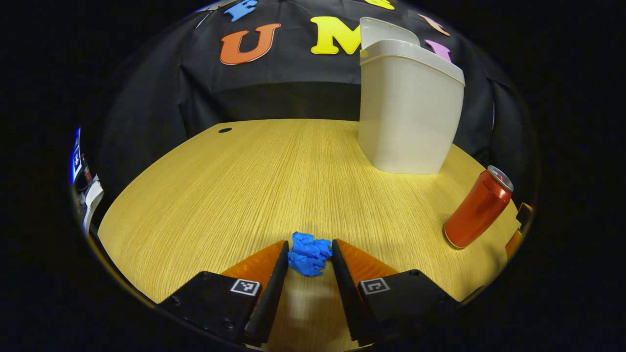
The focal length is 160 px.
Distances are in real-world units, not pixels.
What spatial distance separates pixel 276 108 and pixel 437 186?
1.990ft

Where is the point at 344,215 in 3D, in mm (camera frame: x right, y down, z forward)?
(39, 50, 180)

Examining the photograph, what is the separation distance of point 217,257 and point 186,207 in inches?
4.49

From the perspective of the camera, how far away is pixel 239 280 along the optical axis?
65mm

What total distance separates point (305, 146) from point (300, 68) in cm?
41.2

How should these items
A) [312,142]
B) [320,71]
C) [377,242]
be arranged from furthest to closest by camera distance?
[320,71] → [312,142] → [377,242]

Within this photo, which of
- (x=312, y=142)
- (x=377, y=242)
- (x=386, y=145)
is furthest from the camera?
(x=312, y=142)

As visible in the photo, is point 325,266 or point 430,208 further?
point 430,208

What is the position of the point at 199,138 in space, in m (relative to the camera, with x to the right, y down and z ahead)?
(-0.386, -0.160, 0.424)

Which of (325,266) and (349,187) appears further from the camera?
(349,187)

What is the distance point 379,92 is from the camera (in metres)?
0.202

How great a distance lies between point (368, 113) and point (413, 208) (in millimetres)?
219

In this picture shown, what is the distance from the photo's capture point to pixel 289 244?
0.481 ft

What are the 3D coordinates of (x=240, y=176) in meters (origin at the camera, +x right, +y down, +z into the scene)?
(-0.118, -0.005, 0.243)

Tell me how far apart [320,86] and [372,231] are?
0.566 metres

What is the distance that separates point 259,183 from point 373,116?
0.236 m

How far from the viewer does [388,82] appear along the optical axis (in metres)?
0.171

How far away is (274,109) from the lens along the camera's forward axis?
560 millimetres

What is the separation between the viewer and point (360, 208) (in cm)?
18.9

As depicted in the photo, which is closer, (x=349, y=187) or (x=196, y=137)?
(x=349, y=187)

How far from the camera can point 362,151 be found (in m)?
0.327

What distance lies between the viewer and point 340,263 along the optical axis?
103 mm

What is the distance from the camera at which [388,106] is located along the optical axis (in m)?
0.197
